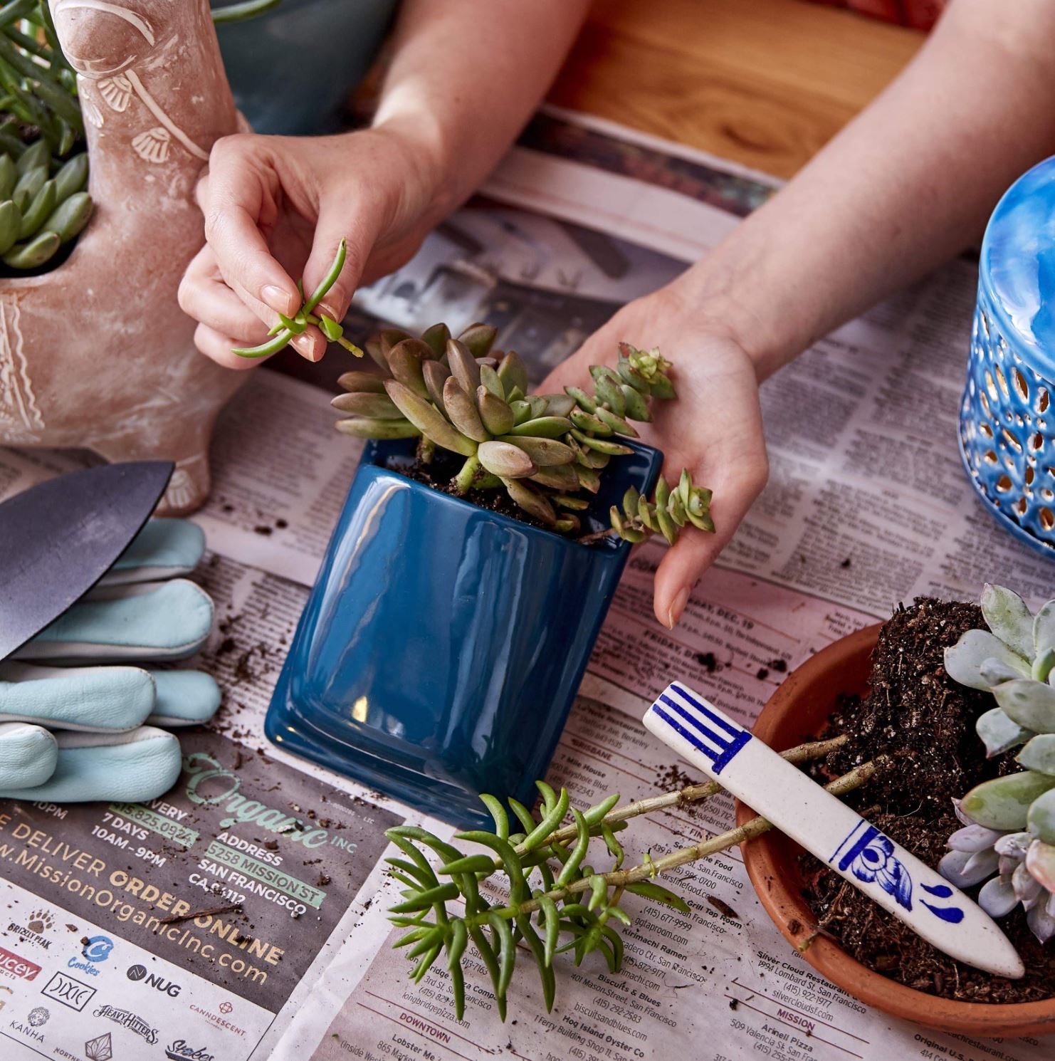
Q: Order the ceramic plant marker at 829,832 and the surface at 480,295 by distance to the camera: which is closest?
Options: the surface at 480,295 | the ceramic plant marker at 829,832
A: the ceramic plant marker at 829,832
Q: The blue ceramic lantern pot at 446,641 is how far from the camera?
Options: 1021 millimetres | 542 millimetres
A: 542 millimetres
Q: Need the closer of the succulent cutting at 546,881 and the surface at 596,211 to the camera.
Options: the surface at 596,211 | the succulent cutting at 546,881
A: the succulent cutting at 546,881
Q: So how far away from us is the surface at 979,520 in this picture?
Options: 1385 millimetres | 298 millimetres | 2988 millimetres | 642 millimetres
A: 642 millimetres
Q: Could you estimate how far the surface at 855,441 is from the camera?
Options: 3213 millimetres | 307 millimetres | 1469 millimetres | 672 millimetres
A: 672 millimetres
